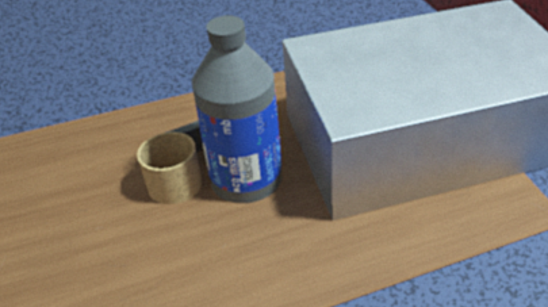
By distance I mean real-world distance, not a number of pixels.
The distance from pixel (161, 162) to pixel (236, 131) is 12.4 cm.
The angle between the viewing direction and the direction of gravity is 48 degrees.
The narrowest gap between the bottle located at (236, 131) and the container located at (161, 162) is 0.8 cm.
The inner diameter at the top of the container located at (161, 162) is 4.8 cm.
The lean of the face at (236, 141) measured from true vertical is 0 degrees.
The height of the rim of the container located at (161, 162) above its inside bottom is 4.2 cm.
